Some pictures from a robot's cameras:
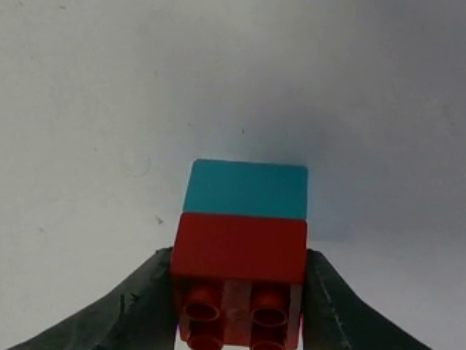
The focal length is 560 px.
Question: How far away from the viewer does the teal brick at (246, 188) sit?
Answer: 0.145 m.

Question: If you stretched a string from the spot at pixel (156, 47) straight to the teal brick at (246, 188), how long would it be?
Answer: My estimate is 0.042 m.

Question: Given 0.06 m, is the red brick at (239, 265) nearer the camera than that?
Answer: no

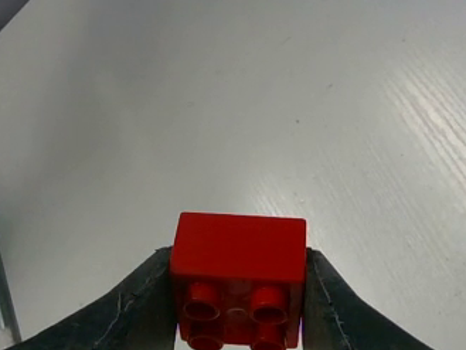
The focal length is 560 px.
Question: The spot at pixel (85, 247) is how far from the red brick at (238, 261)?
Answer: I'd say 0.432 m.

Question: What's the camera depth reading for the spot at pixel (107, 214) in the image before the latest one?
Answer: The spot at pixel (107, 214) in the image before the latest one sits about 0.174 m away.

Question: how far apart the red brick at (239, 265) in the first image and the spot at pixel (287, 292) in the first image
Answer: They're about 0.013 m apart.

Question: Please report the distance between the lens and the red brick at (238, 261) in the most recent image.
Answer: It's about 0.131 m away.

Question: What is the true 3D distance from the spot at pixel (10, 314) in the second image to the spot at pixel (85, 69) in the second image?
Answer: Estimated: 0.264 m.

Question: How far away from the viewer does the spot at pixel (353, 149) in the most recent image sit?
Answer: I'd say 0.412 m.

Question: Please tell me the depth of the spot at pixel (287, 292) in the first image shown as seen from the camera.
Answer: Its depth is about 0.131 m.

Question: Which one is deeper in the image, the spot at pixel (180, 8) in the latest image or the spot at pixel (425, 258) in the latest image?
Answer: The spot at pixel (180, 8) in the latest image.

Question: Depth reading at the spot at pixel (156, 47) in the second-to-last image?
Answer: The spot at pixel (156, 47) in the second-to-last image sits about 0.129 m away.

